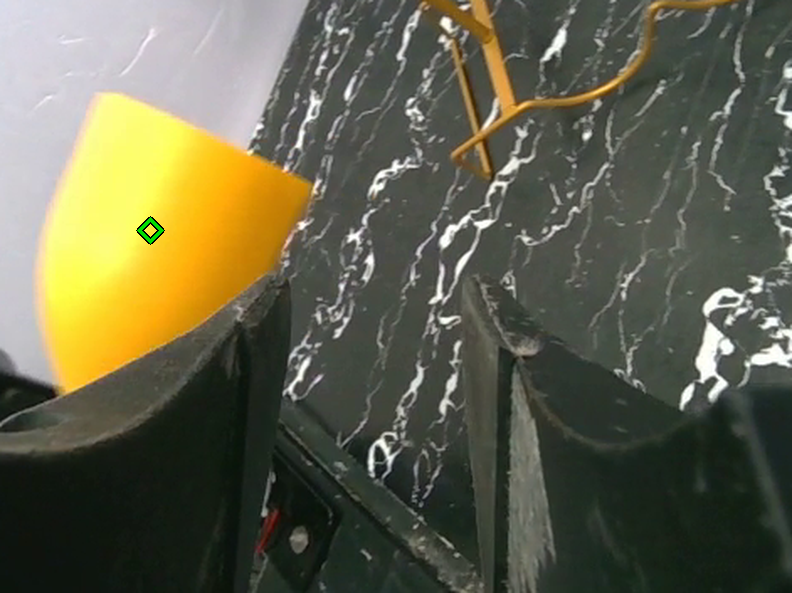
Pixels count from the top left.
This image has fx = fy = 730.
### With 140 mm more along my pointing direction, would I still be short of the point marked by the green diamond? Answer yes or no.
No

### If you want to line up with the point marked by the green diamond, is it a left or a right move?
Left

